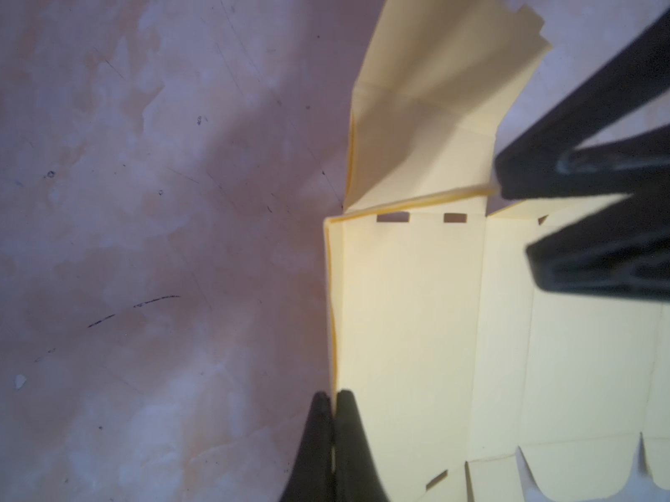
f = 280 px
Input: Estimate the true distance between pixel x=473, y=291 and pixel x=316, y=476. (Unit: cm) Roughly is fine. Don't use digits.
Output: thirteen centimetres
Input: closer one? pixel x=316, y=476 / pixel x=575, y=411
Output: pixel x=316, y=476
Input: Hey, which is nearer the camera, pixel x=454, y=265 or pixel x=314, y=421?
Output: pixel x=314, y=421
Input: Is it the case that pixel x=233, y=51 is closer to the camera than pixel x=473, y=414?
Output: yes
